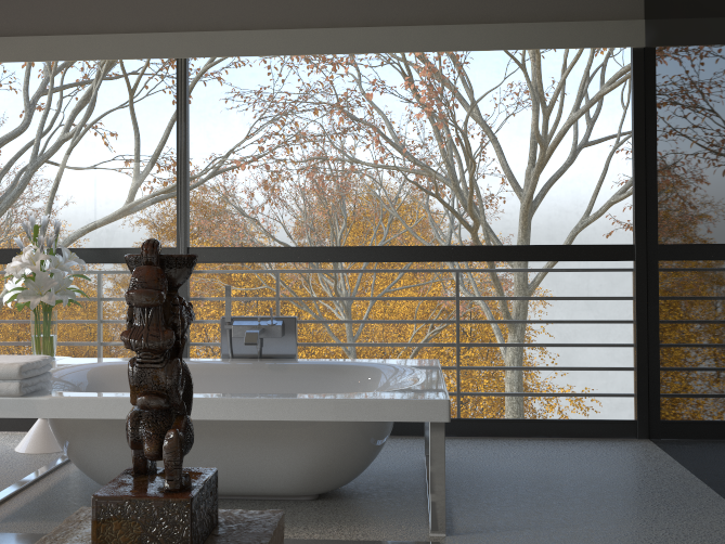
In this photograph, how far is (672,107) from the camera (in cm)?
484

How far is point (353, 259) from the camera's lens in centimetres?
551

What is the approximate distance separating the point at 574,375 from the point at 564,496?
3055 millimetres

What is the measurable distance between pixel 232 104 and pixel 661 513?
474 centimetres

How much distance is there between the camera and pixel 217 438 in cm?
388

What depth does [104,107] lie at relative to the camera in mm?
7694

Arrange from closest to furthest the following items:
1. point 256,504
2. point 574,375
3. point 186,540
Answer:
point 186,540 → point 256,504 → point 574,375

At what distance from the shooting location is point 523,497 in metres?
4.16

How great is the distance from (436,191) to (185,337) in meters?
15.6

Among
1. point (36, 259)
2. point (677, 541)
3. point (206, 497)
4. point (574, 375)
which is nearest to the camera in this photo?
point (206, 497)

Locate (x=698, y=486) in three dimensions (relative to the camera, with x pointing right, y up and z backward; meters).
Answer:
(1.49, -0.95, -4.38)

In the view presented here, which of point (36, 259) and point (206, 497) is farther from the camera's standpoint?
point (36, 259)

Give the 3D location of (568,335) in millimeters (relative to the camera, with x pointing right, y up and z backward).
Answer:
(1512, -463, -7164)

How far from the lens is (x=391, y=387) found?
4501mm

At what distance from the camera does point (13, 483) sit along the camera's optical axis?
4.38 metres

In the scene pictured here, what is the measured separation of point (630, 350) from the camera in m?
7.34

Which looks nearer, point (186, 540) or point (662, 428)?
point (186, 540)

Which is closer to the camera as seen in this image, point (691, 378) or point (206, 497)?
point (206, 497)

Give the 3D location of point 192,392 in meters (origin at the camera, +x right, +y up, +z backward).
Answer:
(-0.22, -0.16, -1.24)

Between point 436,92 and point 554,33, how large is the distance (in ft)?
32.1

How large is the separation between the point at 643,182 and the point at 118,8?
10.4 feet

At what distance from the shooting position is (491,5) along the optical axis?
17.8ft

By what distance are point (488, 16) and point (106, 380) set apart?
9.45 feet
